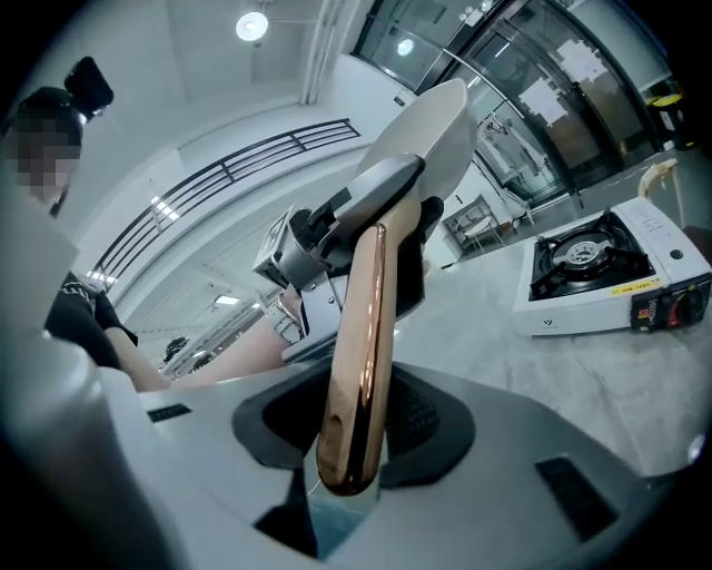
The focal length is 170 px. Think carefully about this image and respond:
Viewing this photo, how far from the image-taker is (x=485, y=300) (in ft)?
1.295

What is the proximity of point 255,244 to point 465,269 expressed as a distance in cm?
322.6

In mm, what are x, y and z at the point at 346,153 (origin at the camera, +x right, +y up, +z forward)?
(-158, 1956, 2253)

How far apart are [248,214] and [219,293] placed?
248.5cm

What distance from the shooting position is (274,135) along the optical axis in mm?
2213

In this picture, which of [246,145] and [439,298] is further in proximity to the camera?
[246,145]

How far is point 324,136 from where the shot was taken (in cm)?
244.6

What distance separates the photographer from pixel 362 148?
2.372m

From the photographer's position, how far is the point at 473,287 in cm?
49.4

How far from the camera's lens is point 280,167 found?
179.0 centimetres

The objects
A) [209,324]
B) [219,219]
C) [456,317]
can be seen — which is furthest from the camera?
[209,324]

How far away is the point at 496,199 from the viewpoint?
185.6 cm

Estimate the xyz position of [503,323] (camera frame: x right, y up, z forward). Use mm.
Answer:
(312, -94, 285)

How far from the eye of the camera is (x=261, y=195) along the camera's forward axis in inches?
69.08

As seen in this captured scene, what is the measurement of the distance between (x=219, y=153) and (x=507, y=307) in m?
3.653

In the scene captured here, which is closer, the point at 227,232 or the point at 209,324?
the point at 227,232

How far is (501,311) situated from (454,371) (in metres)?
0.179
